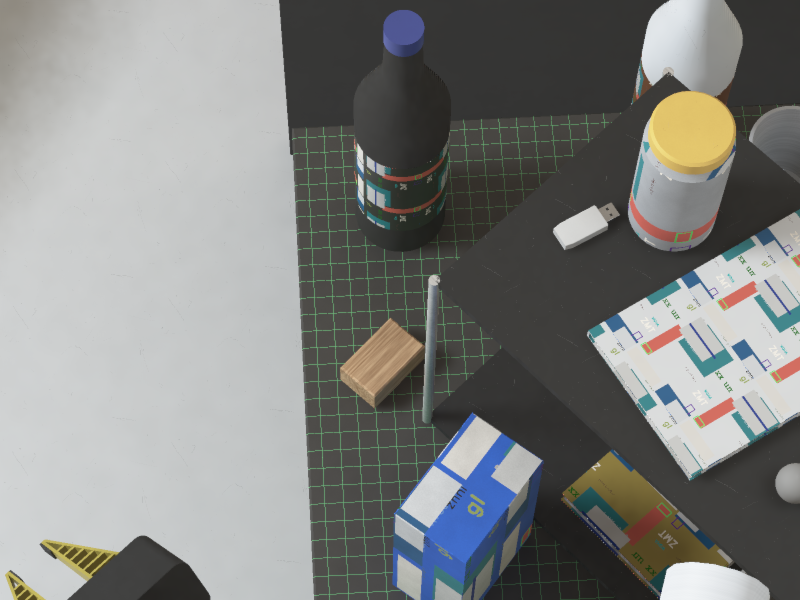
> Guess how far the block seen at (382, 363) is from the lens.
6.2ft
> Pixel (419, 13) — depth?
8.0ft
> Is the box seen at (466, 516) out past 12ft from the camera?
No
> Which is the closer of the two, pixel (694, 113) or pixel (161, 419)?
Pixel (694, 113)
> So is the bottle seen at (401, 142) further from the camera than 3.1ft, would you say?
Yes
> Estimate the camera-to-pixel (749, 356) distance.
5.4ft
